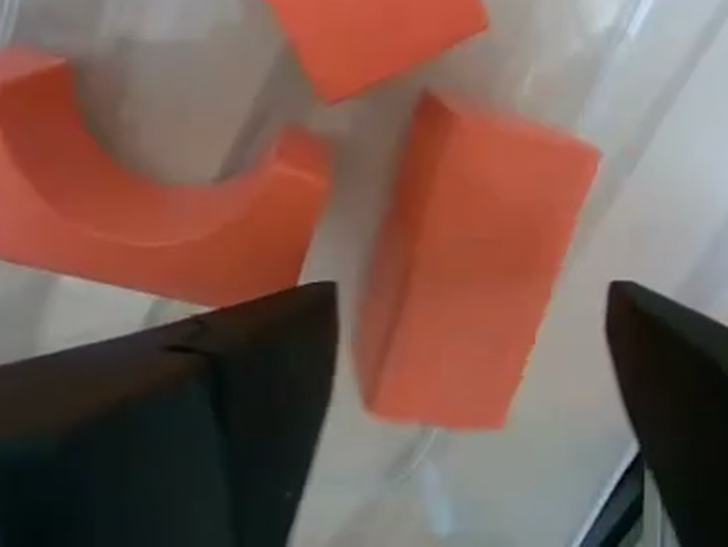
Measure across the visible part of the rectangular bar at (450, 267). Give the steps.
Real size ≈ 4.0 cm
Endpoints: (375, 246), (549, 296)
Size in the image = √((549 - 375)² + (296 - 246)²) = 181 px
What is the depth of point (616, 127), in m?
0.151
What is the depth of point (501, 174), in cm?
11.3
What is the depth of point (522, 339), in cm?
12.7
